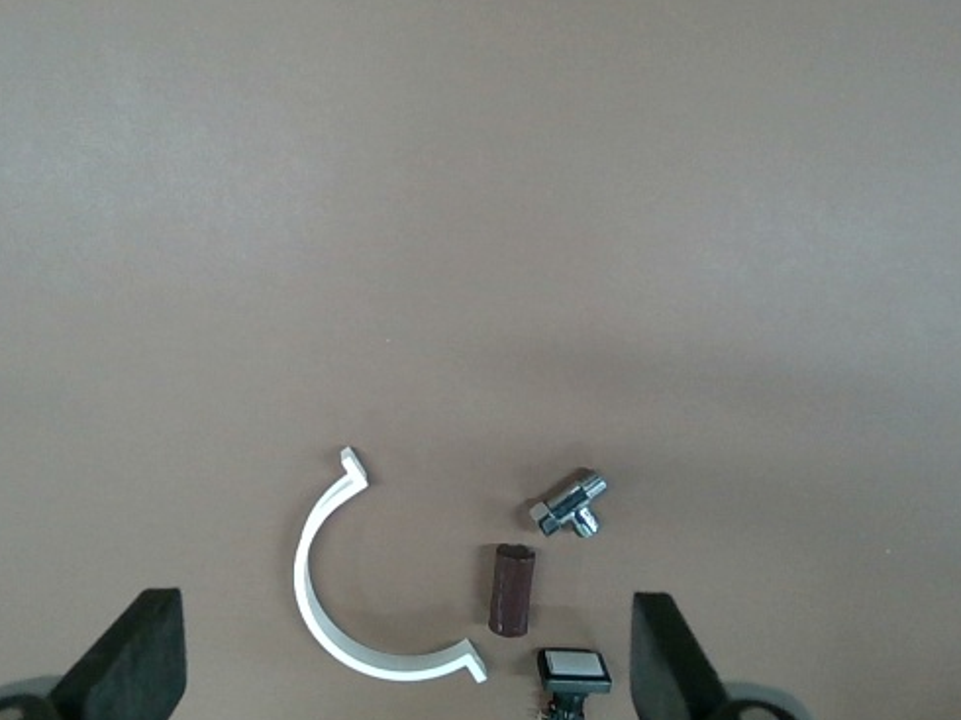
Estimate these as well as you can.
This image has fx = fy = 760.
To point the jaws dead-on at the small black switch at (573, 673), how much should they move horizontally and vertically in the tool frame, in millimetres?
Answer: 97 mm to the right, 213 mm down
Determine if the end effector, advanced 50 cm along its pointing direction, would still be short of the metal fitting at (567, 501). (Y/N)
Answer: N
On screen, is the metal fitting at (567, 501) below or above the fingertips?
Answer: above
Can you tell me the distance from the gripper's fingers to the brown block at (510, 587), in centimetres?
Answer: around 40.7 cm
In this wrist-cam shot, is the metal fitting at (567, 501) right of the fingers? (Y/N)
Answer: Y
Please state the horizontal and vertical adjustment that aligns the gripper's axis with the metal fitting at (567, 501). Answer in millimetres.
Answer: 91 mm to the right, 83 mm down
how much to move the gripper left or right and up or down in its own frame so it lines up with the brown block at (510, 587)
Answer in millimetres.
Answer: 50 mm to the right, 146 mm down
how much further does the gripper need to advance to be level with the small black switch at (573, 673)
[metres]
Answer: around 0.378 m
